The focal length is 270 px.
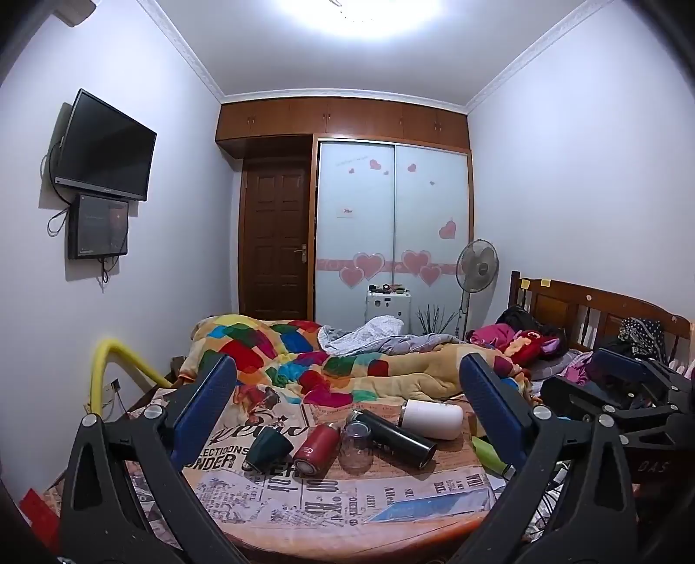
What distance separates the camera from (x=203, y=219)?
7.133 ft

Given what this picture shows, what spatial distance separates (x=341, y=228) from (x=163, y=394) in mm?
1961

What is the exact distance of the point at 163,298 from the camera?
5.135 feet

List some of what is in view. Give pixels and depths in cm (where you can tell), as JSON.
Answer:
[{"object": "patchwork quilt", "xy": [304, 360], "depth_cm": 107.5}, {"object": "newspaper-print cloth", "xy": [348, 495], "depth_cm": 36.1}, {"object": "dark green cup", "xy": [266, 447], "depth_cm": 41.4}, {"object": "white flask", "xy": [432, 419], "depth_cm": 49.0}, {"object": "clear glass cup", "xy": [356, 447]}, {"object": "red flask", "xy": [315, 449], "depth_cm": 42.1}]

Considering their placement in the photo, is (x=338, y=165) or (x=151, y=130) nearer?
(x=151, y=130)

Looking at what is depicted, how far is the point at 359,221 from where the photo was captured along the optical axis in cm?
236.7

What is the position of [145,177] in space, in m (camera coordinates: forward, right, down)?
(1.143, -1.177, -0.596)

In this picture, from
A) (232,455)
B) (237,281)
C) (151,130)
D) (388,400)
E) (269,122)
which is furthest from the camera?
(237,281)

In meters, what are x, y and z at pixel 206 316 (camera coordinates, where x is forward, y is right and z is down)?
(2.312, -1.356, 0.361)

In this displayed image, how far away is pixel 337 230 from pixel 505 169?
1.561 m

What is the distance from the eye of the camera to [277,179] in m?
2.866

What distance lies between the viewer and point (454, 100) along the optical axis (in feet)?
6.897

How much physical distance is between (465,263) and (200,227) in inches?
89.30

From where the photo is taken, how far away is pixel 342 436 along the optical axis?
1.504 feet

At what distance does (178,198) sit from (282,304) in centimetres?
173.3

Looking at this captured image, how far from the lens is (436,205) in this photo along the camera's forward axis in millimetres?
2356

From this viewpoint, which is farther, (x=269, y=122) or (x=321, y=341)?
(x=269, y=122)

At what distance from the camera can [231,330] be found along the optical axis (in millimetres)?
1042
